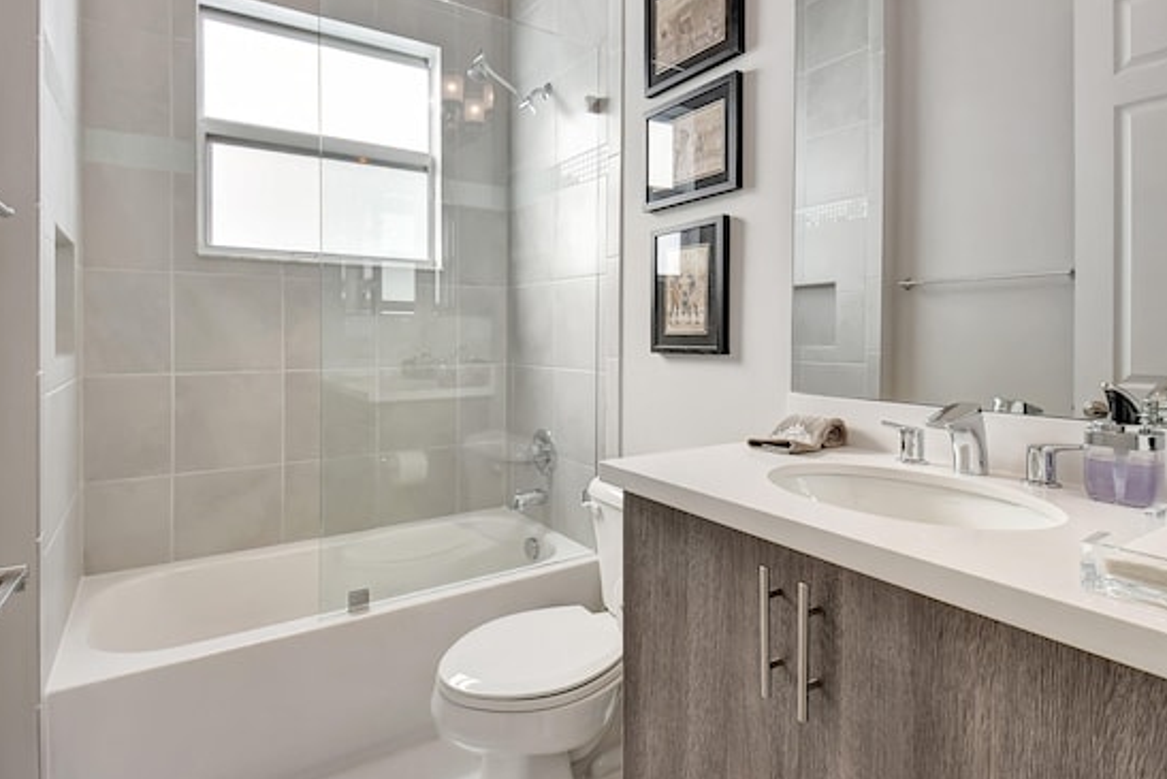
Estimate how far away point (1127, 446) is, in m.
0.83
